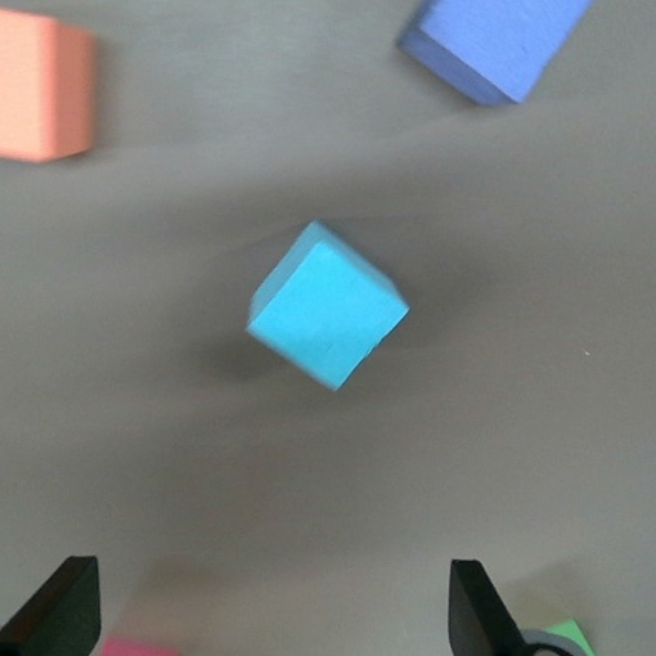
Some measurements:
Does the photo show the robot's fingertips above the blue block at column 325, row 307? no
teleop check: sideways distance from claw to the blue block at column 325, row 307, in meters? right: 0.016 m
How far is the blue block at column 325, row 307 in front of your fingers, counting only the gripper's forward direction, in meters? 0.149 m
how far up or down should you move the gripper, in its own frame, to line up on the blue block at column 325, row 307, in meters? up: 0.071 m
